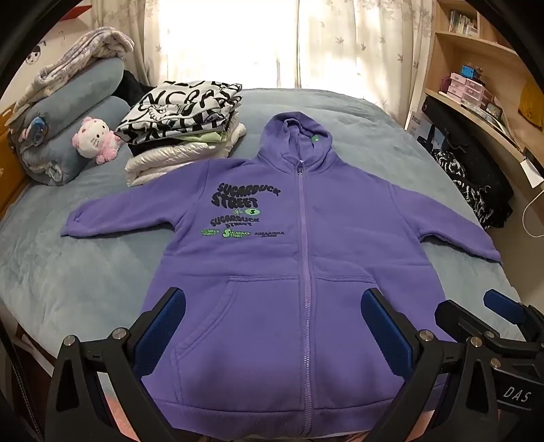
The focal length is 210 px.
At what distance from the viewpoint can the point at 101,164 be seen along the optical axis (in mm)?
576

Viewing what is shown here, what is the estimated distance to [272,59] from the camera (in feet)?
3.528

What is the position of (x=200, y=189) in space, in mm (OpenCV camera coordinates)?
(-159, -92, 443)

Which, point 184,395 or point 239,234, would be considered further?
point 239,234

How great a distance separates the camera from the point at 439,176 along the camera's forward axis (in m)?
0.555

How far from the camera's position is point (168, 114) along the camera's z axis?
412 millimetres

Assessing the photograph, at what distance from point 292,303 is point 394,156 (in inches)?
25.07

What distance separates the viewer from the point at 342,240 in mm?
366

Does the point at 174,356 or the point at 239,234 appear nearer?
the point at 174,356

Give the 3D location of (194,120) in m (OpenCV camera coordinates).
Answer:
(-0.177, -0.254, 0.414)

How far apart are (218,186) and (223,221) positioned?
105 millimetres

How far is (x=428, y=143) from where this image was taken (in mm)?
961

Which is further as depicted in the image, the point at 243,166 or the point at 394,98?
the point at 394,98

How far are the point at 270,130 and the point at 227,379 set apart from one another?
651 mm

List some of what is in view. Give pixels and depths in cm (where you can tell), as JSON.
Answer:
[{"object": "grey-blue bed", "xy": [68, 282]}, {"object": "purple zip hoodie", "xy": [258, 272], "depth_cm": 31.2}, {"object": "pink plush toy", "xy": [95, 139]}]

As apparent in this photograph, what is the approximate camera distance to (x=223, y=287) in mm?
290

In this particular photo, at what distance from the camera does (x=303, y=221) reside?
0.395 meters

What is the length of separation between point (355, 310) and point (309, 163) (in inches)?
15.37
